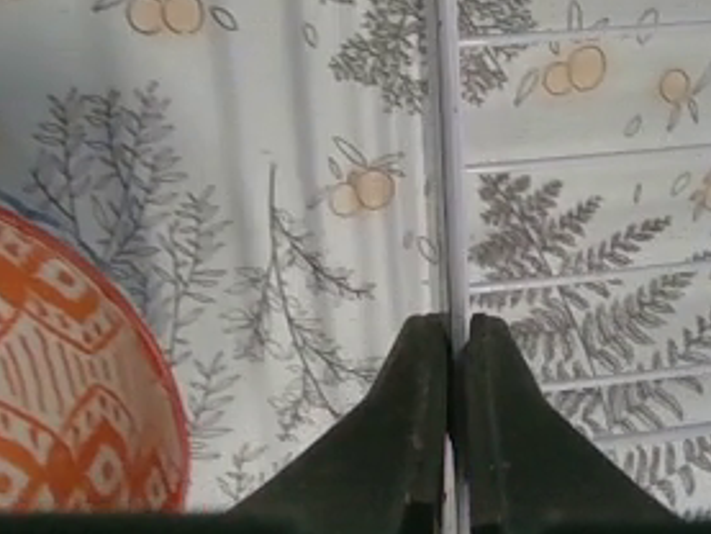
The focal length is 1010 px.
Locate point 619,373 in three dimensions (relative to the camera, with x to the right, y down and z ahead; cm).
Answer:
(7.4, 3.0, 27.9)

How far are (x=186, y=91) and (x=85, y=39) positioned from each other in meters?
0.024

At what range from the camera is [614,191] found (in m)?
0.256

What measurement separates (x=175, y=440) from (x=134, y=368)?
0.026 meters

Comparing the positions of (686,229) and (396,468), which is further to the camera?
(686,229)

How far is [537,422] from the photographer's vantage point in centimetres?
10.0

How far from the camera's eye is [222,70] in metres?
0.234

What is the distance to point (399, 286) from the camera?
26.0cm

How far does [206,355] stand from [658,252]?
12.1 centimetres

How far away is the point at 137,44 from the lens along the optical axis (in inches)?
9.04

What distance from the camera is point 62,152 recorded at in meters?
0.238

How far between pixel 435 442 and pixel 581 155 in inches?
6.62

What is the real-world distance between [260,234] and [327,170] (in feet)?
0.075

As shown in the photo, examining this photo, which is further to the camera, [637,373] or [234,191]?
[637,373]

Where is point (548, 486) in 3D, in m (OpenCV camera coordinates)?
(0.016, 0.018, 0.084)

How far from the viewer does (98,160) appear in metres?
0.240

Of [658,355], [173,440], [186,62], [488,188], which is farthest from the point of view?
[658,355]

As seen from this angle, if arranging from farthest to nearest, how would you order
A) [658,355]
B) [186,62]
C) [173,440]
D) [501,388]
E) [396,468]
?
1. [658,355]
2. [186,62]
3. [173,440]
4. [501,388]
5. [396,468]

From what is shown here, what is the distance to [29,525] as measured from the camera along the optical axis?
0.036 meters

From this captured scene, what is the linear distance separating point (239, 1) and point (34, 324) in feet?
0.288

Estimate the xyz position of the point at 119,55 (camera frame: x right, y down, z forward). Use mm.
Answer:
(-52, -48, 230)

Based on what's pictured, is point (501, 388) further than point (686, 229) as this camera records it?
No

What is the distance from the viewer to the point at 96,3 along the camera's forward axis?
225 mm
